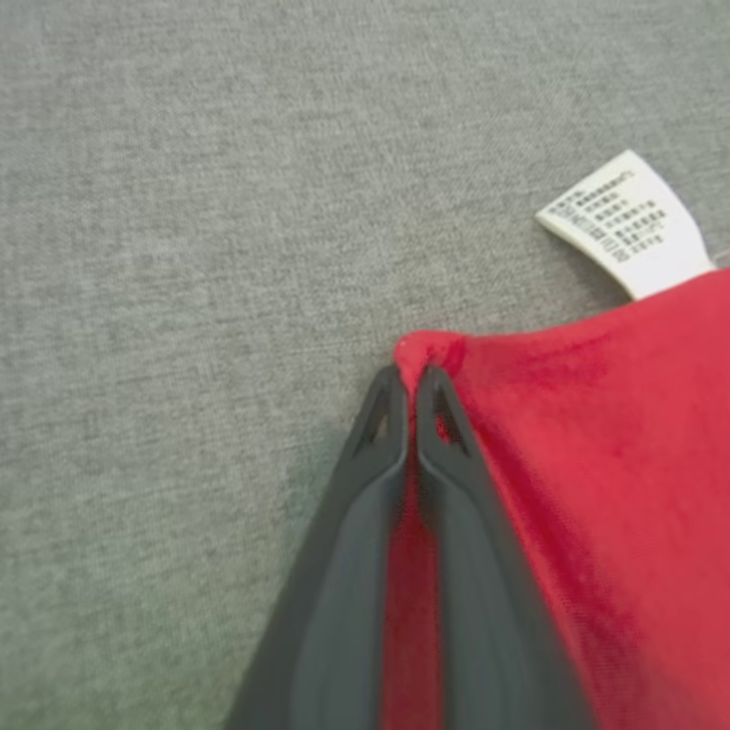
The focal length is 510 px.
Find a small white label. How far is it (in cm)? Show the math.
Pixel: (623, 218)
Edges: (585, 179), (666, 288)
Apparent span = sqrt((666 - 585)**2 + (288 - 179)**2) = 136 px
True span ~ 3.0 cm
Depth = focal length * true span / apparent span = 510 * 3.0 / 136 = 11.2 cm
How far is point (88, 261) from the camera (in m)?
0.09
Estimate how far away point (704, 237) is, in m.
0.11
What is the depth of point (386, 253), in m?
0.10
